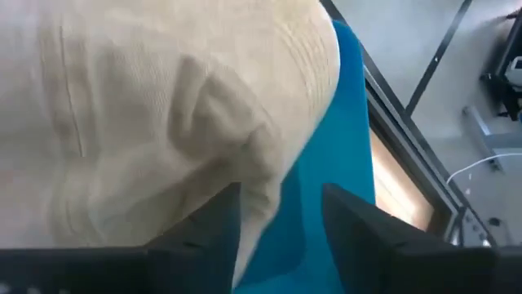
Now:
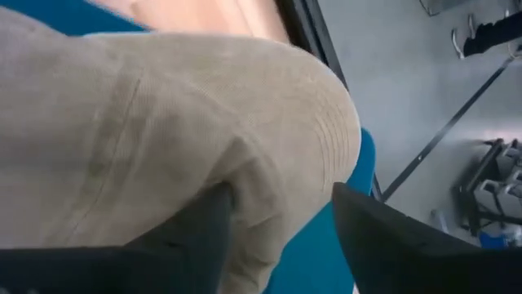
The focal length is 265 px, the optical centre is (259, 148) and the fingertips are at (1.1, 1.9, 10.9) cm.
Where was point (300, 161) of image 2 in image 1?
[269, 70]
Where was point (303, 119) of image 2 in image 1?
[261, 25]
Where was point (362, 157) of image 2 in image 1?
[346, 57]
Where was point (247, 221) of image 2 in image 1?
[235, 142]
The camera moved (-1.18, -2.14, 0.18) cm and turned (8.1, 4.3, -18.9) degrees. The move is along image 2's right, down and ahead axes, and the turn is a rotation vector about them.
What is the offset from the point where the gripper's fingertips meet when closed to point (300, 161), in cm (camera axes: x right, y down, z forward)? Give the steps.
Same point in image 1: (269, 70)
Lens distortion: small
With the camera's turn undone = (269, 70) rotated by (-8.1, -4.3, 18.9) degrees = (267, 113)
Shift in y = 113 - 161 = -48 px
Pixels from centre = 113 - 148 = -35 px
Depth = (focal length * move down - pixels from centre * move ahead) / shift = (265 * (-2.14) - (-35) * 0.18) / (-48) = (-567.1 - (-6.3)) / (-48) = -560.8 / (-48) = 11.7 cm
Right of the camera = (x - centre x) * depth / focal length = (300 - 259) * 11.7 / 265 = 1.8 cm
Down from the camera = (y - centre y) * depth / focal length = (161 - 148) * 11.7 / 265 = 0.6 cm
From the fingertips = (right, down, depth) - fingertips = (1.8, 0.6, 11.7) - (1.1, 1.9, 10.9) = (0.7, -1.3, 0.8) cm
Between the fingers? maybe
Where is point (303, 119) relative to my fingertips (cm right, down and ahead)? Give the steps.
Same point in image 1: (261, 25)
Lens distortion: small
With the camera's turn undone = (261, 25) rotated by (-8.1, -4.3, 18.9) degrees = (274, 71)
Shift in y = 71 - 119 = -48 px
Pixels from centre = 71 - 148 = -77 px
Depth = (focal length * move down - pixels from centre * move ahead) / shift = (265 * (-2.14) - (-77) * 0.18) / (-48) = (-567.1 - (-13.86)) / (-48) = -553.24 / (-48) = 11.5 cm
Right of the camera = (x - centre x) * depth / focal length = (303 - 259) * 11.5 / 265 = 1.9 cm
Down from the camera = (y - centre y) * depth / focal length = (119 - 148) * 11.5 / 265 = -1.3 cm
From the fingertips = (right, down, depth) - fingertips = (1.9, -1.3, 11.5) - (1.1, 1.9, 10.9) = (0.8, -3.2, 0.6) cm
Between the fingers? no
